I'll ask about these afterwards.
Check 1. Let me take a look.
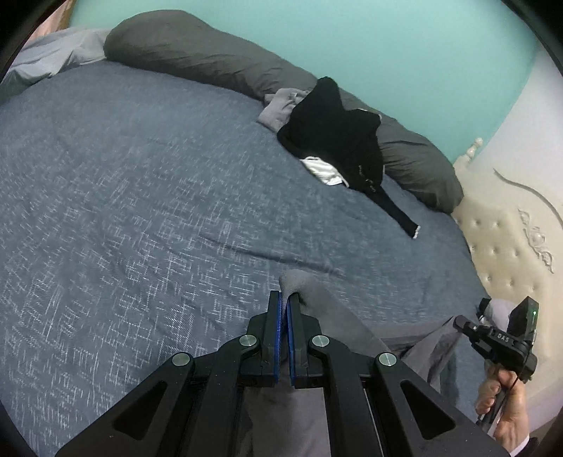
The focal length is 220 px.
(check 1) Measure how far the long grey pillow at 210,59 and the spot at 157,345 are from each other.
74.3 centimeters.

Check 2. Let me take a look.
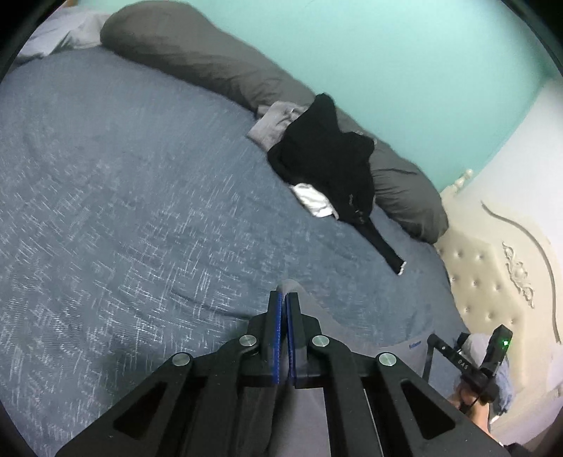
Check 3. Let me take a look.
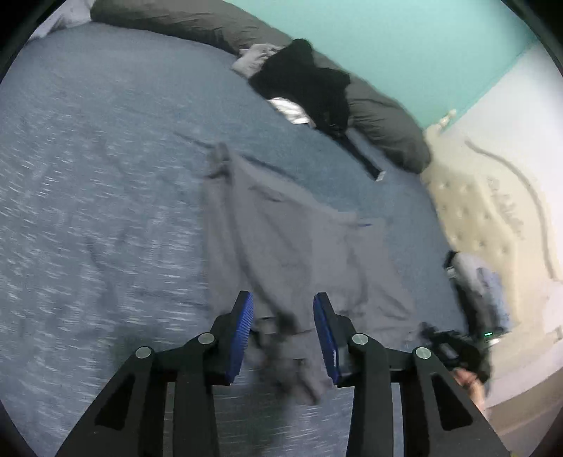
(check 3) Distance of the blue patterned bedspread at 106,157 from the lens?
14.6 centimeters.

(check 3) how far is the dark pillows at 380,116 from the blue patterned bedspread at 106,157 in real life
98.8 centimeters.

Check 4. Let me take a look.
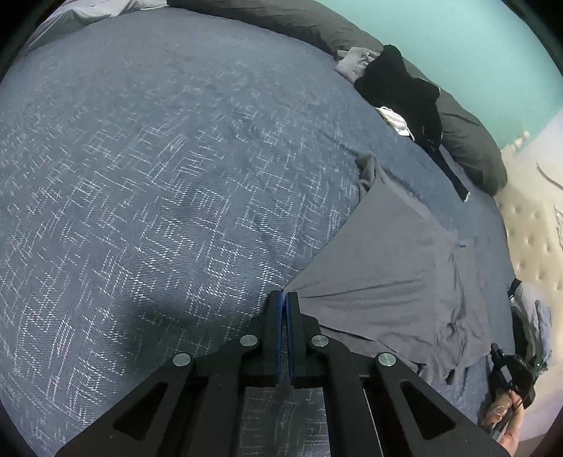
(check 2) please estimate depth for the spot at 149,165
23.4 centimeters.

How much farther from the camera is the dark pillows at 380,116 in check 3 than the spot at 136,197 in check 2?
57.8 centimeters.

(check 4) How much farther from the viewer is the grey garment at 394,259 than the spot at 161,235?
7.0 centimeters.

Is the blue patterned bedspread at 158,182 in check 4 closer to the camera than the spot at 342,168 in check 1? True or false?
True.

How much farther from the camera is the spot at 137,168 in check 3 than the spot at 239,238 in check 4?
3.2 centimeters.

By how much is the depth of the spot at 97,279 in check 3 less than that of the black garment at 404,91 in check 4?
34.5 centimeters.

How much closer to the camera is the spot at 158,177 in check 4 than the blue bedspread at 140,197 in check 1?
8.5 centimeters.

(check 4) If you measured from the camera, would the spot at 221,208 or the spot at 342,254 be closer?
The spot at 221,208.

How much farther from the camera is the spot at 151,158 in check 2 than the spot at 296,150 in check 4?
4.9 centimeters.

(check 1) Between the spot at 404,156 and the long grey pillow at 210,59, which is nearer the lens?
The long grey pillow at 210,59.

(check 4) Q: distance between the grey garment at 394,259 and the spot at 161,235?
18.9 centimeters.

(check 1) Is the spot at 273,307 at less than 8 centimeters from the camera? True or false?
False.

